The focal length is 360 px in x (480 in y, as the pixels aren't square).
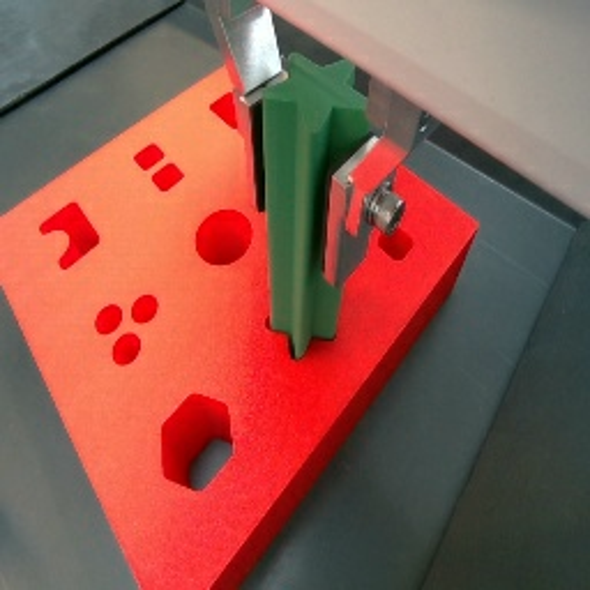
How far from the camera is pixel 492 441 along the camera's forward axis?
8.43 inches

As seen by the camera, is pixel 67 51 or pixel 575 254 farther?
pixel 67 51

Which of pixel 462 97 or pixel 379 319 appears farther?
pixel 379 319

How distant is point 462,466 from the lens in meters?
0.208

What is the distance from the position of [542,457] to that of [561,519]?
0.026 metres

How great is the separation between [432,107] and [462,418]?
18.7cm

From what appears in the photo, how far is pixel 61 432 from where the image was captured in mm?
227

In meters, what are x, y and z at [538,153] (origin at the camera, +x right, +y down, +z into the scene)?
(0.045, -0.019, 0.064)

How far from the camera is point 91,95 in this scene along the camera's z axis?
0.386 m

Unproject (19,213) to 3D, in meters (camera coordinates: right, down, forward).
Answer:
(-0.184, -0.042, 0.243)

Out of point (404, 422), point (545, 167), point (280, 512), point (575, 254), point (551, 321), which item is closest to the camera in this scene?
point (545, 167)

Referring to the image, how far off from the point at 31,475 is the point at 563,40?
11.01 inches

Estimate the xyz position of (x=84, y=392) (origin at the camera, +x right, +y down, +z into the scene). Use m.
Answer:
(-0.105, 0.038, 0.183)

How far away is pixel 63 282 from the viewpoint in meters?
0.215

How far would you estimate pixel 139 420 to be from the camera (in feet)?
0.578

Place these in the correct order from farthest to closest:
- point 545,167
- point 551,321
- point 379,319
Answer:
point 551,321 > point 379,319 > point 545,167

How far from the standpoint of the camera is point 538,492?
182 millimetres

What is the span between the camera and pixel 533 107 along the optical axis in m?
0.061

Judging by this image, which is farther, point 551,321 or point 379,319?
point 551,321

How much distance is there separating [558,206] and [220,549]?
12.22 inches

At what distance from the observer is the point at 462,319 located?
0.250 m

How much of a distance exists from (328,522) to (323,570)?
0.018 meters

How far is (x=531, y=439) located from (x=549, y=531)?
0.134ft
